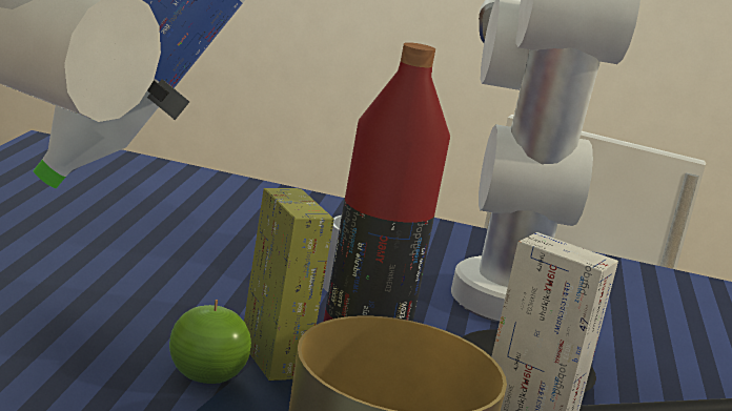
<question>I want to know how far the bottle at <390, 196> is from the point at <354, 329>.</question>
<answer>13.5cm</answer>
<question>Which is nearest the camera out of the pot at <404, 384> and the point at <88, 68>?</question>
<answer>The closer one is the point at <88, 68>.</answer>
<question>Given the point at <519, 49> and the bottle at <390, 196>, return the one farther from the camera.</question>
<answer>It would be the point at <519, 49>.</answer>
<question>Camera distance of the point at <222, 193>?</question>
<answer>I'd estimate 152.1cm.</answer>
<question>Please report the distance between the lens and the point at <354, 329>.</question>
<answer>About 98.2cm from the camera.</answer>
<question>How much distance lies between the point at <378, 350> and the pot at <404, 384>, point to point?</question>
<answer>Looks like 4.0cm.</answer>
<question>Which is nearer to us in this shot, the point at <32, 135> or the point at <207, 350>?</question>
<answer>The point at <207, 350> is nearer.</answer>
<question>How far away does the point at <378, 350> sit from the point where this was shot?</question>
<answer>Approximately 99.6cm.</answer>
